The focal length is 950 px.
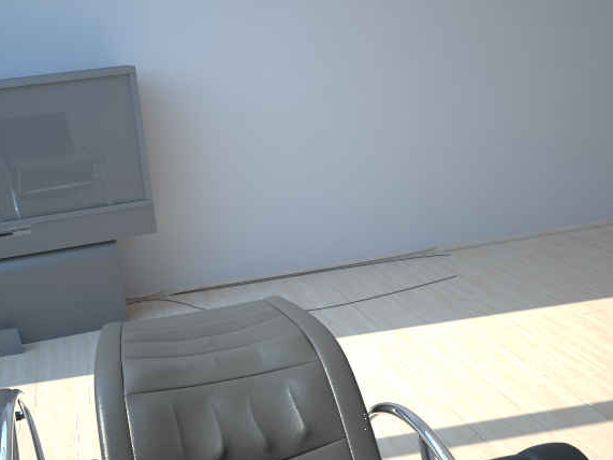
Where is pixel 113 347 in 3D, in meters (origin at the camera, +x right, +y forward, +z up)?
(-0.58, 2.84, -0.35)

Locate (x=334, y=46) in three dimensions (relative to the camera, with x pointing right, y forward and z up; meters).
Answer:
(0.17, 5.92, 1.14)

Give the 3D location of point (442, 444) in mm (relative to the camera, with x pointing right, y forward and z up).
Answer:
(304, 2133, -478)

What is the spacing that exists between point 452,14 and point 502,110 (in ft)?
2.36

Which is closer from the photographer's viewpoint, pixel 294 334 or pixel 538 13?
pixel 294 334

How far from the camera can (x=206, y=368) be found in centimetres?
271

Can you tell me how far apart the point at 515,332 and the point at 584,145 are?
7.33 feet

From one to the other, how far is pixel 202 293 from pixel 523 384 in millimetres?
2437

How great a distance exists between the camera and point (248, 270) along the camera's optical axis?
19.9 feet

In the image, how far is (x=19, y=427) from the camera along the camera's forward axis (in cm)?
414

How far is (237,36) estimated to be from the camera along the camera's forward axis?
227 inches

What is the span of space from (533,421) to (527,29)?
328 centimetres

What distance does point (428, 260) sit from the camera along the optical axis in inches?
243

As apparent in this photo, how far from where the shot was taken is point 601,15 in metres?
6.33

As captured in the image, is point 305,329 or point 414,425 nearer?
point 414,425

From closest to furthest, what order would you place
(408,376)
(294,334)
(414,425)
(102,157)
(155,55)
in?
1. (414,425)
2. (294,334)
3. (408,376)
4. (102,157)
5. (155,55)

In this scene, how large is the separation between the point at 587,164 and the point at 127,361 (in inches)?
180

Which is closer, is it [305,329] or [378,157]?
[305,329]

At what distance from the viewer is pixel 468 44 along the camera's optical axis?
6.14 m

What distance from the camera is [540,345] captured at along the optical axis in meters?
4.52

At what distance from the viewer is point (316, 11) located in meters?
5.86

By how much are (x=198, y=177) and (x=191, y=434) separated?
3.48 meters

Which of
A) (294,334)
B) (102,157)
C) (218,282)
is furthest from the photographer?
(218,282)
